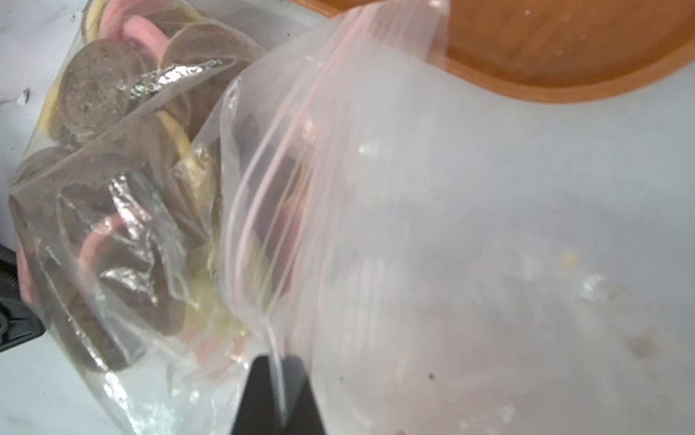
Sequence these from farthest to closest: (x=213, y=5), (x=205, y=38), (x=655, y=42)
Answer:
(x=213, y=5), (x=205, y=38), (x=655, y=42)

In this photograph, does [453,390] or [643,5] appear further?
[453,390]

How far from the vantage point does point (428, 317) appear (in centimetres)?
14.1

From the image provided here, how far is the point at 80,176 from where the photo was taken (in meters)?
0.129

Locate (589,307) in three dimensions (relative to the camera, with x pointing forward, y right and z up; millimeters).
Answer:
(126, 55, -18)

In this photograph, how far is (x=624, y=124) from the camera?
11.7cm

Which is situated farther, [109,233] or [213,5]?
[213,5]

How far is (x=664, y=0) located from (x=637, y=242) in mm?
50

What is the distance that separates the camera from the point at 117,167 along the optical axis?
0.126m

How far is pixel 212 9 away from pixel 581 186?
12.6cm

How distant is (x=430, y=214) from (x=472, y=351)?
0.034 metres

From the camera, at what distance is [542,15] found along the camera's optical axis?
0.117m

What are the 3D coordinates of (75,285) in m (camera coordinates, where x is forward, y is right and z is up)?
(0.131, -0.079, -0.018)

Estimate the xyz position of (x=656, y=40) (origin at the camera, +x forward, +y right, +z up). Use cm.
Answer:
(11.0, 6.7, 3.7)

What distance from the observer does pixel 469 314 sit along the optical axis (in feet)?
0.449

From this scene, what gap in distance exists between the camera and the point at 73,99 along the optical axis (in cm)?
13.2

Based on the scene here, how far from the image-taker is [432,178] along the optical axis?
0.135 meters

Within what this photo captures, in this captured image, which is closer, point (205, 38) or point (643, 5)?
point (643, 5)

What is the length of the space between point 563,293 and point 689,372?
2.6 centimetres

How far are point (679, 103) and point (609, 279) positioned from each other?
40 mm

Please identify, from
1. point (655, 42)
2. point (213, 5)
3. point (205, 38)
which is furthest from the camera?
point (213, 5)

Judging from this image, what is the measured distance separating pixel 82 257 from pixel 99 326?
0.019 meters

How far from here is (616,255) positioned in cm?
12.2
